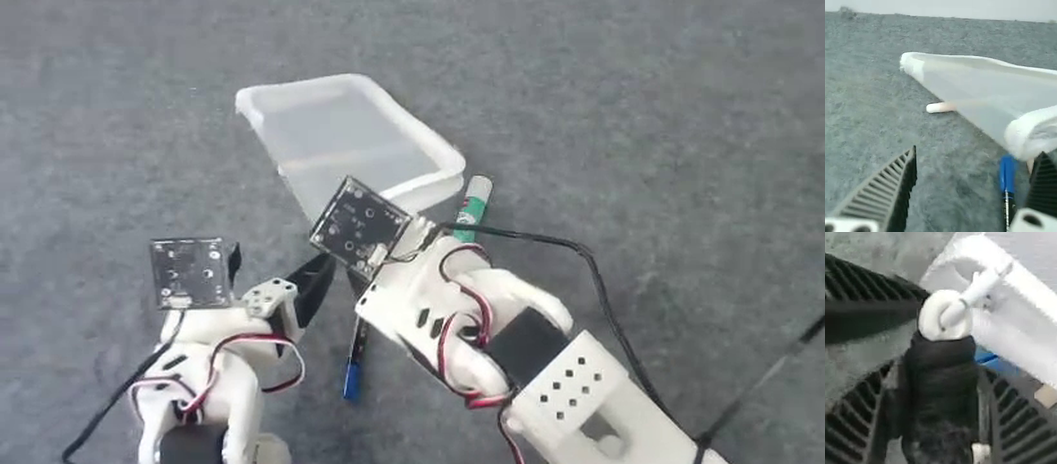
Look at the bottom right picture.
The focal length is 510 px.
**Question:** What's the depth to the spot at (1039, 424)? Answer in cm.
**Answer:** Around 10.7 centimetres.

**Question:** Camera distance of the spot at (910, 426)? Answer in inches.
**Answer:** Close to 5.0 inches.

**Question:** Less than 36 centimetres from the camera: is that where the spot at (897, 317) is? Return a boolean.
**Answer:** true

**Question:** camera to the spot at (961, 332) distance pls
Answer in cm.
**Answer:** 12.9 centimetres or so.

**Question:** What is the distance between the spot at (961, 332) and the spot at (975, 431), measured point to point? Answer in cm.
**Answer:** approx 2.5 centimetres

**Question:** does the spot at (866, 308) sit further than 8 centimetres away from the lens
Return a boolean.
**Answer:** true

